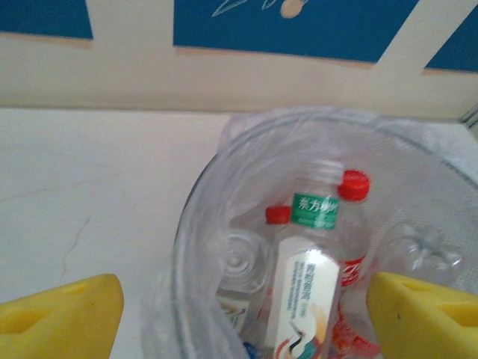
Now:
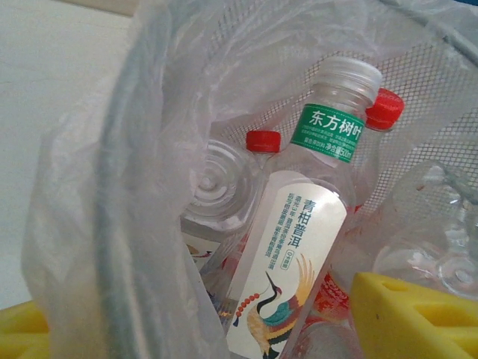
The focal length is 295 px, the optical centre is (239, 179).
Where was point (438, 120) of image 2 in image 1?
[407, 188]
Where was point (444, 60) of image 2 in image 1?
[396, 150]
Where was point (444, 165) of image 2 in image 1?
[420, 222]
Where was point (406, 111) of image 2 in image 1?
[383, 183]
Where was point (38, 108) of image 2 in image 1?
[117, 196]
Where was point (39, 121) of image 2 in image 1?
[118, 206]
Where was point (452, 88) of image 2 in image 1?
[410, 167]
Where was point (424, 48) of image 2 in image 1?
[379, 144]
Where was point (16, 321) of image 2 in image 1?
on the gripper
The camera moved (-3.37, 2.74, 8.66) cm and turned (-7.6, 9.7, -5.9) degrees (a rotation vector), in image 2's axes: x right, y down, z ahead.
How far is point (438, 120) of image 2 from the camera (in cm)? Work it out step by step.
In image 1: (407, 188)
Lens distortion: small
Without the rotation = (407, 188) rotated by (7.6, -9.7, 5.9) degrees = (347, 163)
Shift in x = 347 - 438 = -91 px
Pixels from centre = 347 - 239 = 108 px
Depth = (focal length × move right - pixels from centre × move ahead) / shift = (295 × (-3.37) - 108 × 8.66) / (-91) = (-994.15 - 935.28) / (-91) = -1929.43 / (-91) = 21.2 cm
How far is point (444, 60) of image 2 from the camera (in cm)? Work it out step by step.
In image 1: (396, 150)
Lens distortion: small
Without the rotation = (396, 150) rotated by (7.6, -9.7, 5.9) degrees = (343, 126)
Shift in x = 343 - 444 = -101 px
Pixels from centre = 343 - 239 = 104 px
Depth = (focal length × move right - pixels from centre × move ahead) / shift = (295 × (-3.37) - 104 × 8.66) / (-101) = (-994.15 - 900.64) / (-101) = -1894.79 / (-101) = 18.8 cm
